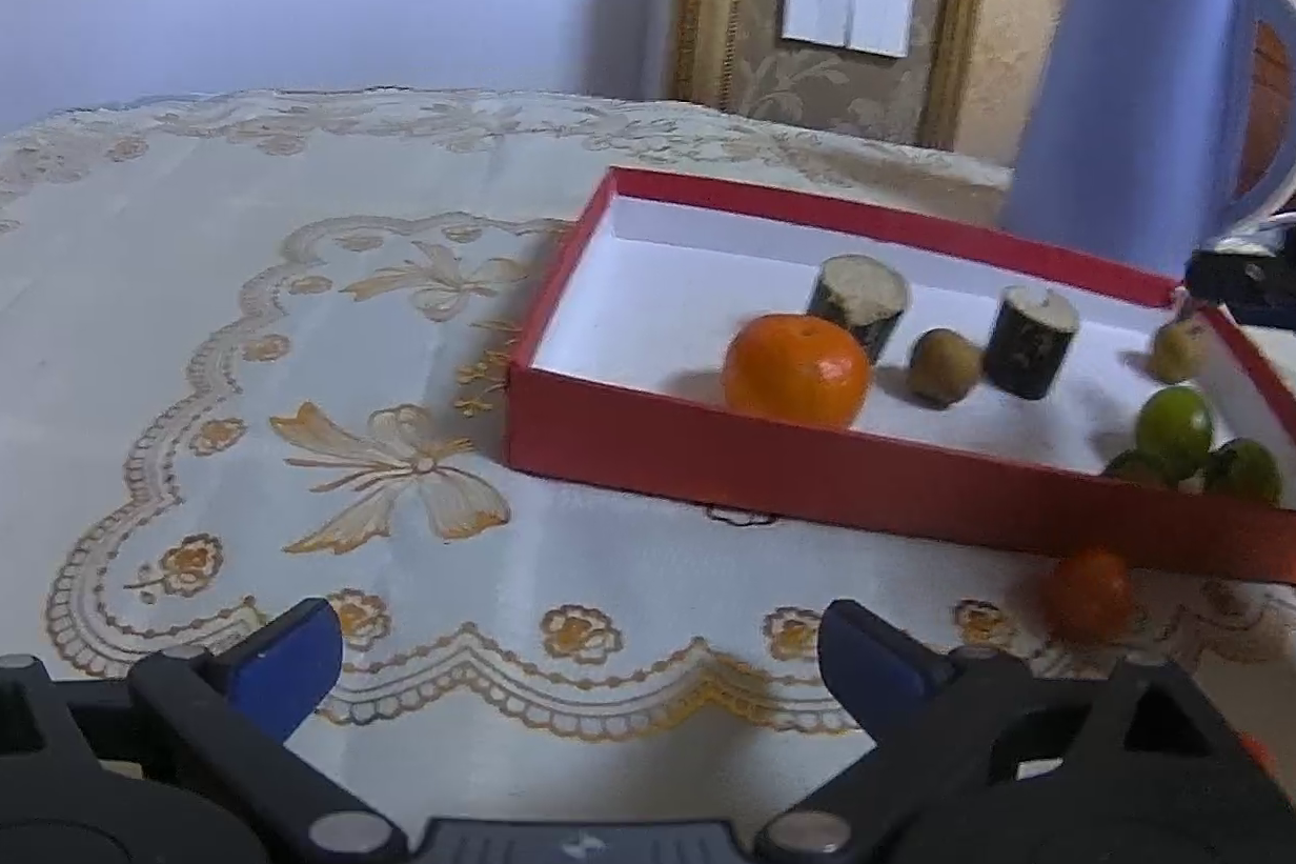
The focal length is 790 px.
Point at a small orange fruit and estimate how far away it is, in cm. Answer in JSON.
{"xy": [792, 366], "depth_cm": 22.1}
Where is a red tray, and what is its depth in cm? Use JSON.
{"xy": [669, 262], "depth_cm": 34.4}
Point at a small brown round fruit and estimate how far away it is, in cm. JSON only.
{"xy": [945, 372], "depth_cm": 25.3}
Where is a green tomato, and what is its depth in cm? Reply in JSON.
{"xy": [1172, 428], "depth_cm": 22.5}
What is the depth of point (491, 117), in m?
0.549
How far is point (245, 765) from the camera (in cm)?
7.0
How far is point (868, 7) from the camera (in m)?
0.811
